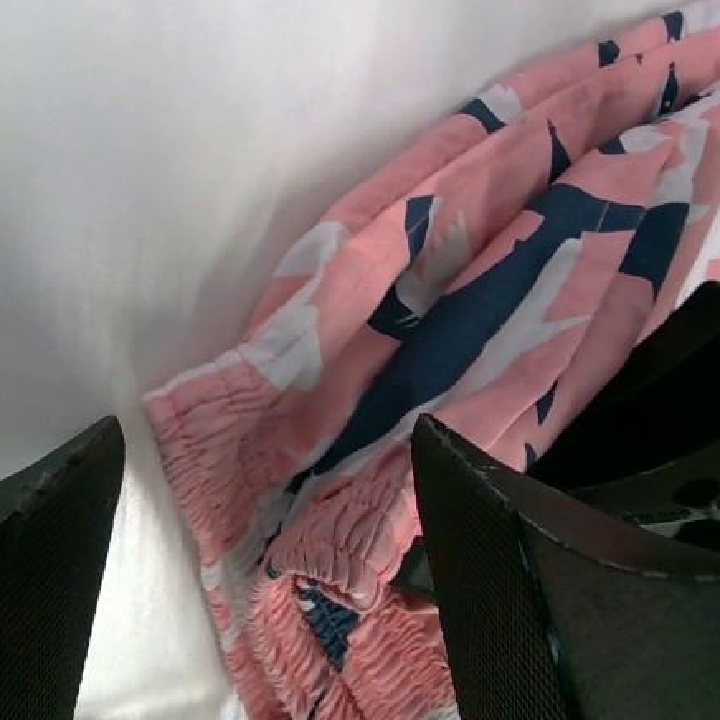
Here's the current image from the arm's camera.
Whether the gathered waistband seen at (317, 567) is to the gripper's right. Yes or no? yes
